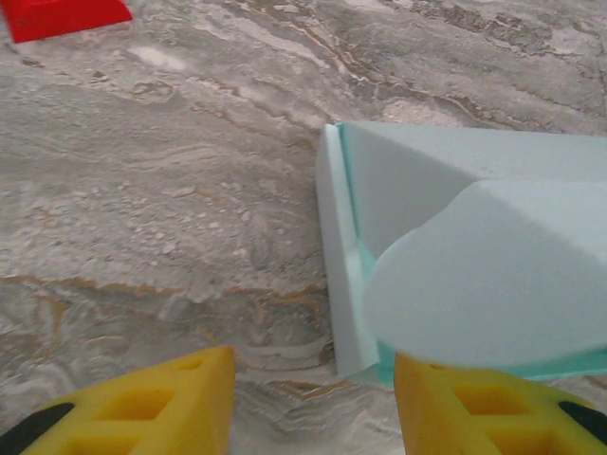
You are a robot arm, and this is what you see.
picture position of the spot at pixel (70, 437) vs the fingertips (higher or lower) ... Lower.
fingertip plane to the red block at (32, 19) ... 0.152 m.
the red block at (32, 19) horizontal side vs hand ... Left.
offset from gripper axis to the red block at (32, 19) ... Left by 0.148 m, up by 0.087 m.
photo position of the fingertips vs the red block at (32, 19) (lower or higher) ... Lower.
